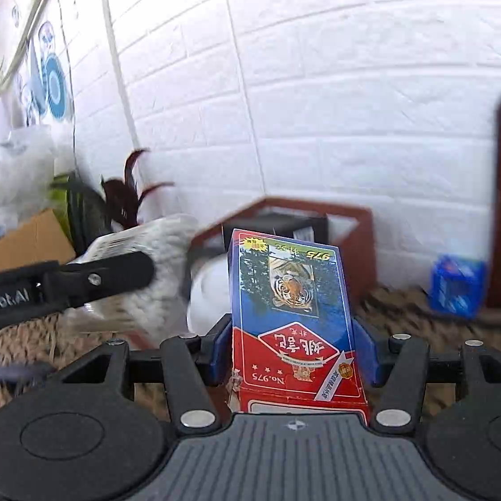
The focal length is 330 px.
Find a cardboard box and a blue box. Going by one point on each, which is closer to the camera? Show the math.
Cardboard box: at (293, 342), depth ≈ 12.0 cm
Blue box: at (456, 279), depth ≈ 33.8 cm
Depths: 12.0 < 33.8
Closer to the camera: cardboard box
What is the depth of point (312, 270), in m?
0.143
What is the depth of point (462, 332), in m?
0.324
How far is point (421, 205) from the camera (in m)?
0.376
